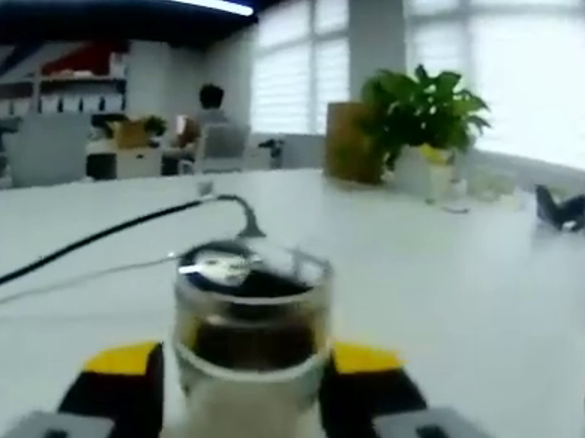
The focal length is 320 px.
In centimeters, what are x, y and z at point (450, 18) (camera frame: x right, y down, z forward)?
(137.2, -157.7, 193.6)

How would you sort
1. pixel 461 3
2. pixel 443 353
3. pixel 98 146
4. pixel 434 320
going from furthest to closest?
pixel 98 146 > pixel 461 3 > pixel 434 320 > pixel 443 353

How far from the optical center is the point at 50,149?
3.863ft

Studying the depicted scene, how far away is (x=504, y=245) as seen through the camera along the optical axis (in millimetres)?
408

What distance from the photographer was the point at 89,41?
348.1 cm

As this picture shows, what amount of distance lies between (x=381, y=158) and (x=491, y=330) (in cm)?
77.5

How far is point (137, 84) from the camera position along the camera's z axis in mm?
4141

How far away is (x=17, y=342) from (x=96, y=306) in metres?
0.070

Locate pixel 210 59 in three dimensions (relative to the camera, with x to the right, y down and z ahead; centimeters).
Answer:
(-134.8, -278.9, 481.7)

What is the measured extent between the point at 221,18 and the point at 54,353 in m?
5.212

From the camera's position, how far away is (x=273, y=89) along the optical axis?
3731 mm

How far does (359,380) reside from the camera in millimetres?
88

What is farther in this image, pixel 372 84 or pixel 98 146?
pixel 98 146

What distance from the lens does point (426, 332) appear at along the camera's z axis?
0.199m

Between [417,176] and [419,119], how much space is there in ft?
0.502

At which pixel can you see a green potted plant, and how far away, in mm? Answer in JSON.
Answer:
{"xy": [425, 120], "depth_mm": 763}

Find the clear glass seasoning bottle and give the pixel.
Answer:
(249,353)

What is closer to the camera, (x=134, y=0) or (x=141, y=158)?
(x=141, y=158)

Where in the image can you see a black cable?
(24, 270)

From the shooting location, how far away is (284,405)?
8.5cm
